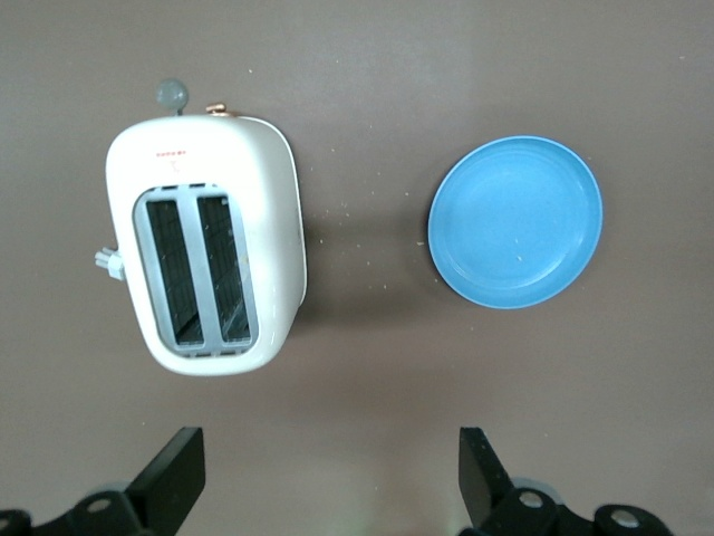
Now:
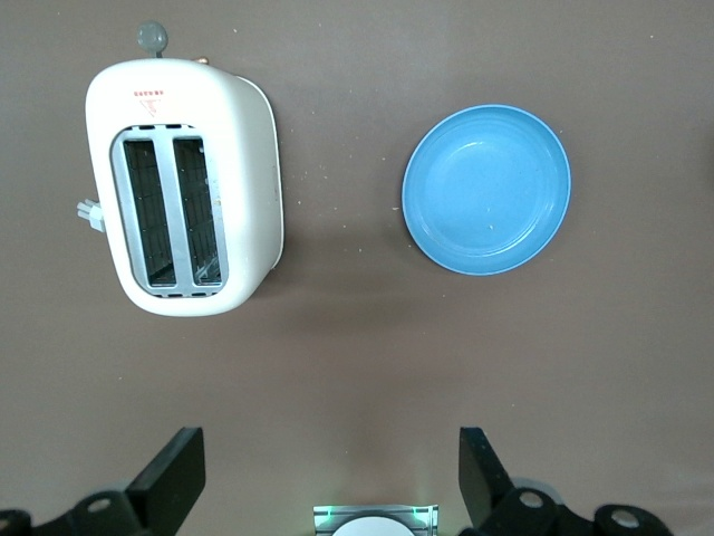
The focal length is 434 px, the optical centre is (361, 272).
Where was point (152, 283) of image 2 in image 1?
[179, 342]
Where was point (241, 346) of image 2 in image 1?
[266, 387]
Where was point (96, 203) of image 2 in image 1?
[115, 253]
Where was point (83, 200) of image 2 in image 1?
[101, 249]
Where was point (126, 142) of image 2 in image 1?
[149, 202]
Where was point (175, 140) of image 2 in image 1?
[199, 198]
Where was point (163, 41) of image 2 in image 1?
[184, 98]
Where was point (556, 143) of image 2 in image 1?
[586, 172]
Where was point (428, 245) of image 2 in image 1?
[456, 279]
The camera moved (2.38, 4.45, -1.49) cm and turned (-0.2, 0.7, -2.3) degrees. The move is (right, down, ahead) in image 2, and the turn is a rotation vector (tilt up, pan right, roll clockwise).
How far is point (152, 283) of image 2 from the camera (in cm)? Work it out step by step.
Match in image 1: (179, 342)
Lens distortion: small
With the camera's turn undone = (179, 342) rotated by (0.2, -0.7, 2.3) degrees = (170, 333)
Parallax in y = 333 - 283 = 50 px
Pixels from centre = 333 - 272 = 61 px
Depth = (focal length × move down - pixels from centre × move ahead) / parallax = (434 × 4.45 - 61 × (-1.49)) / 50 = (1931.3 - (-90.89)) / 50 = 2022.19 / 50 = 40.4 cm
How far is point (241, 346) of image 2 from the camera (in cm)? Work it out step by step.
Match in image 1: (266, 387)
Lens distortion: small
With the camera's turn undone = (266, 387) rotated by (0.2, -0.7, 2.3) degrees = (256, 382)
Parallax in y = 382 - 346 = 36 px
Pixels from centre = 382 - 272 = 110 px
Depth = (focal length × move down - pixels from centre × move ahead) / parallax = (434 × 4.45 - 110 × (-1.49)) / 36 = (1931.3 - (-163.9)) / 36 = 2095.2 / 36 = 58.2 cm
